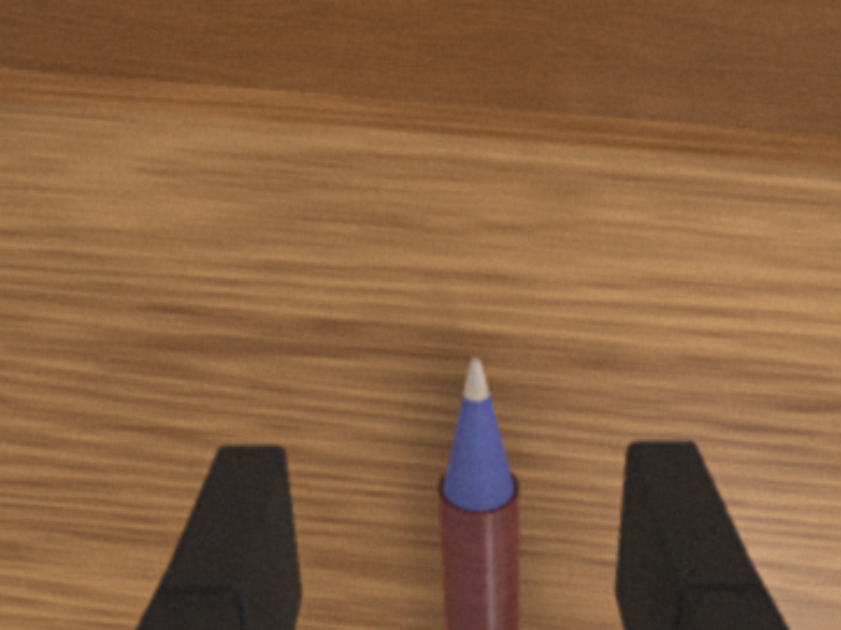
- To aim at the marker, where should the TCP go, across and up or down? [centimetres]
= 0.7 to the right, 7.1 down
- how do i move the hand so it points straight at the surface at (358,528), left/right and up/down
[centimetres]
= 2.2 to the left, 6.1 down
